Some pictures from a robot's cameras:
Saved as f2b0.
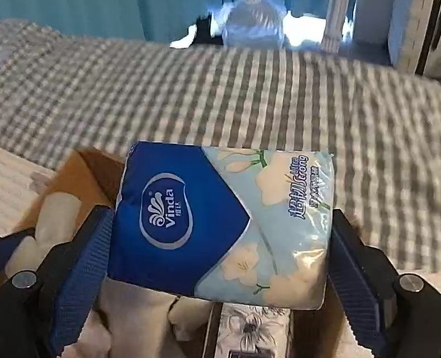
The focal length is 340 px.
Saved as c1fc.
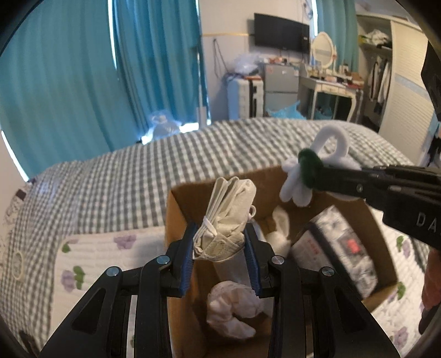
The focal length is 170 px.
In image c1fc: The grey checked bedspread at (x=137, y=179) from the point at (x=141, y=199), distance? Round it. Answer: 6cm.
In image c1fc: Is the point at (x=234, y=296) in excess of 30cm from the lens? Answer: No.
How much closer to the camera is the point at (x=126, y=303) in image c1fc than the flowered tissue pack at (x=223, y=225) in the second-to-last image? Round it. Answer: 5cm.
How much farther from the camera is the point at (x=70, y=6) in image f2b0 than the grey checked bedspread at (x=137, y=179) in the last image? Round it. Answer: 69cm.
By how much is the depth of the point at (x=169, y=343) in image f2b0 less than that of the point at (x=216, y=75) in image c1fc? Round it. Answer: 137cm.
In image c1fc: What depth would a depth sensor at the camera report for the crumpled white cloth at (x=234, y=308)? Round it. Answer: 13cm.
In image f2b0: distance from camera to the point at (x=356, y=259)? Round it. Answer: 9cm.
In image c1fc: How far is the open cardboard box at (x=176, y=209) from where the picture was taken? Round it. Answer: 18cm.
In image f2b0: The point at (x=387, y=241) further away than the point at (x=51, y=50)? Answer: No.
